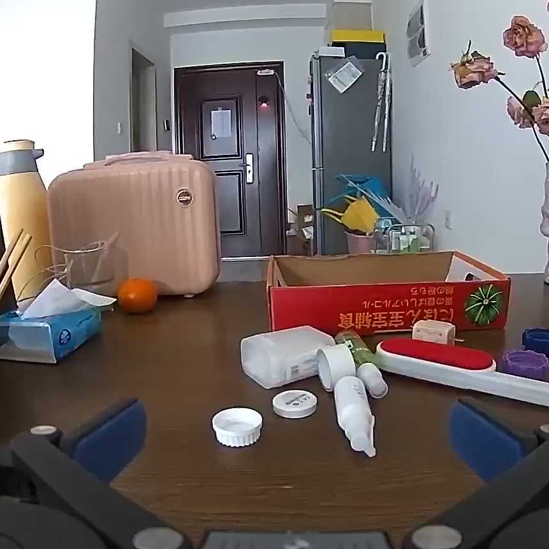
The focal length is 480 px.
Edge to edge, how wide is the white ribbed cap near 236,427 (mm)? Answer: Approximately 41 millimetres
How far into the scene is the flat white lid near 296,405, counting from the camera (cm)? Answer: Approximately 42.8 centimetres
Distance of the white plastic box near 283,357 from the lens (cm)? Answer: Approximately 47.6 centimetres
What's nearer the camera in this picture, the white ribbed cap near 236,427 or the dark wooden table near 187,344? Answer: The white ribbed cap
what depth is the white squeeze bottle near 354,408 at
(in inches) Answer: Approximately 15.3 inches
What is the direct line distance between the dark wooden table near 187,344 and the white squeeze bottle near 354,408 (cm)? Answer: Approximately 29.2 centimetres
